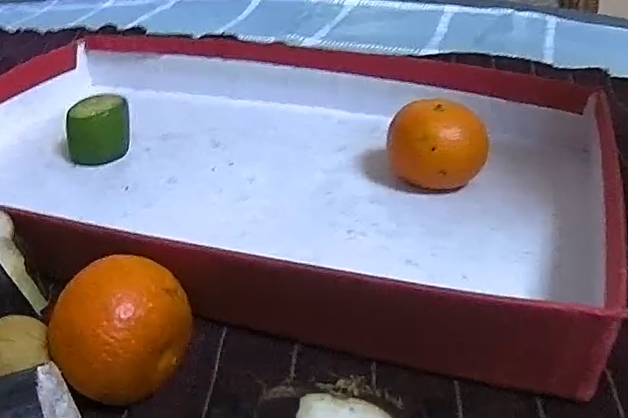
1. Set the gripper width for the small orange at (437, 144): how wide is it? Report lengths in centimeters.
around 4.3 centimeters
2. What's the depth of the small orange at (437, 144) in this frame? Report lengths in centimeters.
around 25.9 centimeters
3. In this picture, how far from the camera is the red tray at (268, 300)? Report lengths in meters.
around 0.190 meters
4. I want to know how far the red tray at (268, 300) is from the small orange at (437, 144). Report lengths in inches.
around 4.3 inches
